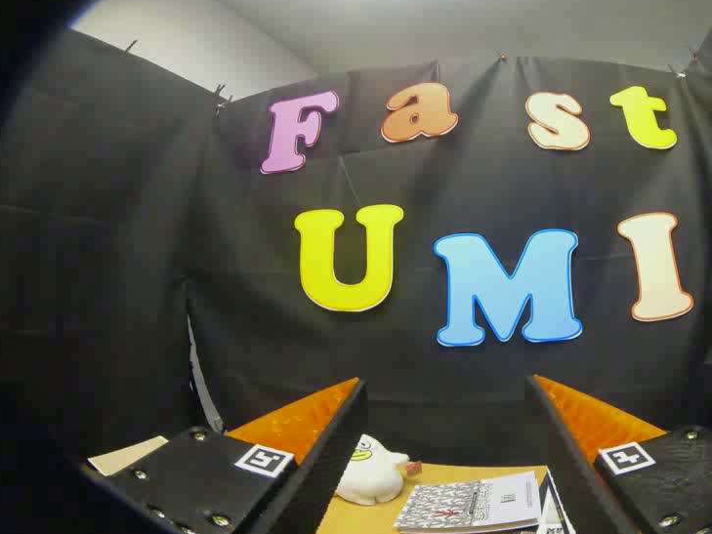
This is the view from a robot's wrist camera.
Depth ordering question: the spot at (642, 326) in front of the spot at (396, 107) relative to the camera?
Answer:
yep
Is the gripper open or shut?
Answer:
The gripper is open, with its two fingers apart.
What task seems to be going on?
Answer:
The gripper seems to be positioned near a table with a white toy and a booklet, but the exact task isn't clear.
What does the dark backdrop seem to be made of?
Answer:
It seems to be made of black fabric.
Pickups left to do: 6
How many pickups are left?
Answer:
6 pickups
